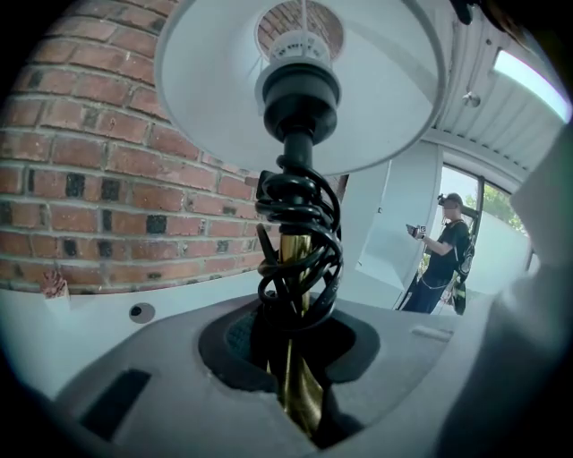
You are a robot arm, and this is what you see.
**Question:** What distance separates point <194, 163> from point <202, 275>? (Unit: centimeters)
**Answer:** approx. 30.5 cm

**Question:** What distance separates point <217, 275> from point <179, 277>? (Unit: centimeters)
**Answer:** approx. 12.0 cm

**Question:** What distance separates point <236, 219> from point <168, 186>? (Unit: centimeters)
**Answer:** approx. 20.4 cm

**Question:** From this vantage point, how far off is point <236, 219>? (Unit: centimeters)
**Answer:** approx. 39.2 cm

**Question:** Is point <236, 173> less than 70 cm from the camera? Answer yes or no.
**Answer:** yes

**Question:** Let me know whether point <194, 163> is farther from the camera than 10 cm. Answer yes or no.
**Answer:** yes

